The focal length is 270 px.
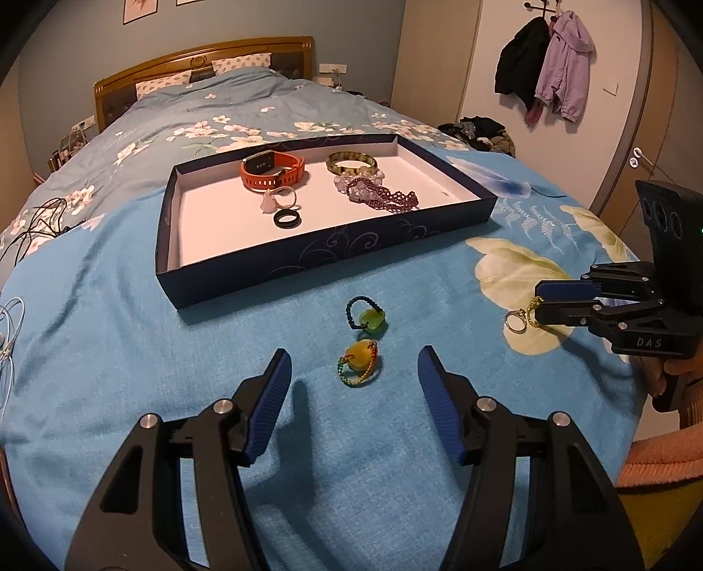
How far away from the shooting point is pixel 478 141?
1353 millimetres

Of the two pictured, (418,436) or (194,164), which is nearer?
(418,436)

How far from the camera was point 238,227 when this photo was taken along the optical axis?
0.689 ft

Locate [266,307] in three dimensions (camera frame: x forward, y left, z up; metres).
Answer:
(0.160, 0.054, -0.014)

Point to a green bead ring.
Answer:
[366, 316]

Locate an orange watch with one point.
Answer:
(272, 170)

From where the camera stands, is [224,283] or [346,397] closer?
[346,397]

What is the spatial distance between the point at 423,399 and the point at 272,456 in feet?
0.266

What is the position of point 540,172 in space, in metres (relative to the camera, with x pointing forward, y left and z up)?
(1.267, -1.142, 0.683)

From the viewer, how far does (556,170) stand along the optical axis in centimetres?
115.7

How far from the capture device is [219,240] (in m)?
0.197

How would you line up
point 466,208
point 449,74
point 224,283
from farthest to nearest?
point 449,74 → point 466,208 → point 224,283

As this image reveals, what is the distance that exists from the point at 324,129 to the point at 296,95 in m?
0.761

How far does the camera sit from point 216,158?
252 mm

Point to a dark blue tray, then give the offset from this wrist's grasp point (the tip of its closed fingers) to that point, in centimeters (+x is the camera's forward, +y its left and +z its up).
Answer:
(246, 281), offset (3.4, 6.9, 3.6)

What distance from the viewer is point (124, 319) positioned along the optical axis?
5.32 inches

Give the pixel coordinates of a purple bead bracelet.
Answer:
[382, 196]

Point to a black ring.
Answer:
[287,218]

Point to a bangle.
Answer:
(352, 161)

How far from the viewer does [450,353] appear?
15.0 centimetres

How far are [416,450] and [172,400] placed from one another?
0.127 m

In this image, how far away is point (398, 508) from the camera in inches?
3.51

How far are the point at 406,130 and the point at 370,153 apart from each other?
58.0cm
